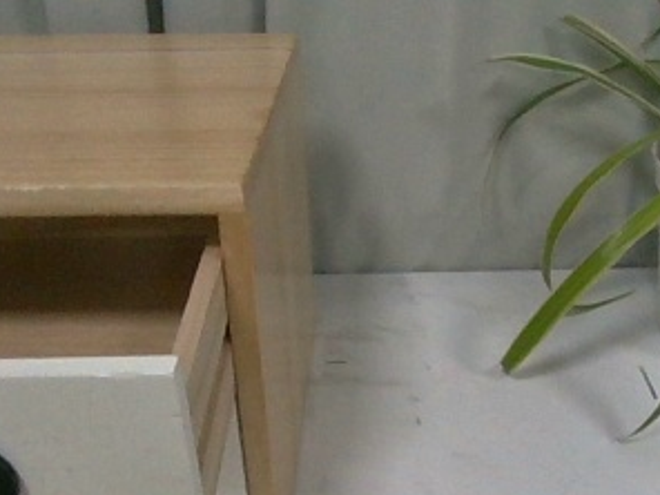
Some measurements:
farther from camera (point (219, 308) vs point (551, 139)): point (551, 139)
farther from camera (point (574, 181) vs point (629, 395)): point (574, 181)
farther from camera (point (331, 306) vs point (183, 469)): point (331, 306)
point (183, 469) → point (551, 139) length (mm): 453
point (563, 139) z-depth (mm): 643
estimated 3D distance, point (219, 308) to point (574, 181) (mm): 397
distance point (629, 395) to point (563, 139) (mm): 197
